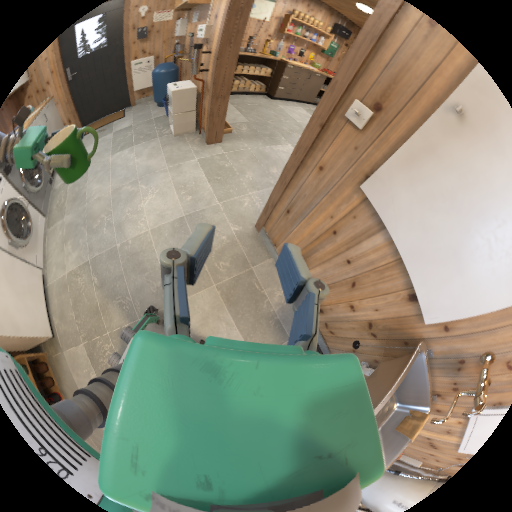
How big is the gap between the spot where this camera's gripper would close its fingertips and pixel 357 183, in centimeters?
59.9

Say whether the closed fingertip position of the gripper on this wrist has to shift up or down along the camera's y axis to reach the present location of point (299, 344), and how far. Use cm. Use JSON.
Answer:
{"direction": "down", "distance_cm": 4.1}

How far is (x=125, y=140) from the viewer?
1410 millimetres

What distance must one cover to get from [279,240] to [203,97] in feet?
5.326

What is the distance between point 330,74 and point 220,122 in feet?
10.031

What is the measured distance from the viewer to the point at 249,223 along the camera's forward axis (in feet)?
4.612

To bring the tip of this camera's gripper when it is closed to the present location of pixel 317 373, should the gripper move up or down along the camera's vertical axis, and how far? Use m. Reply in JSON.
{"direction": "down", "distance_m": 0.034}

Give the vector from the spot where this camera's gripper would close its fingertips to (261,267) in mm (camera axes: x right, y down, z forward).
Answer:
(47, 86, 1183)

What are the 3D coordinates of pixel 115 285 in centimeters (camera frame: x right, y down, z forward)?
(-101.5, 21.3, 99.6)

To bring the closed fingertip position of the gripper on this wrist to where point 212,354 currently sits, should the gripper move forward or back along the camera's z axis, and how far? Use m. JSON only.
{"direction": "back", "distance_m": 0.088}

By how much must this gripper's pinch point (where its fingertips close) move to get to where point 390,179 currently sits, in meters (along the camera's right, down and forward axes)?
(0.408, -0.226, 0.264)

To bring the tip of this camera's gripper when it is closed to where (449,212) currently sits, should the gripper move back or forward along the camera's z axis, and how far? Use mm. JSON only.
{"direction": "forward", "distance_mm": 130}

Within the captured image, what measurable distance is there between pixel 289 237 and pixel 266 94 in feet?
10.756

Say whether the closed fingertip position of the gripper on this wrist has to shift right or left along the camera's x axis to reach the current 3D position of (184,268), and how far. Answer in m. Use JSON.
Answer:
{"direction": "left", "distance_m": 0.031}

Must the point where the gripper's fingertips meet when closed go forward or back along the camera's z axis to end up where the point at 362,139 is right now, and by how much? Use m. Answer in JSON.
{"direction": "forward", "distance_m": 0.294}

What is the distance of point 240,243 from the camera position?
133.2 centimetres

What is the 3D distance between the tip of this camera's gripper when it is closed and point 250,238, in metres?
1.246

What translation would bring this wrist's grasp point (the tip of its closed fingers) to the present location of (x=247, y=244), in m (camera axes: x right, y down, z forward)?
(-0.058, -0.085, 1.216)

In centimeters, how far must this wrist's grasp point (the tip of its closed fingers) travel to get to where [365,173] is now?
58.5

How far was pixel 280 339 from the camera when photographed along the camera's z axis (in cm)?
116.7
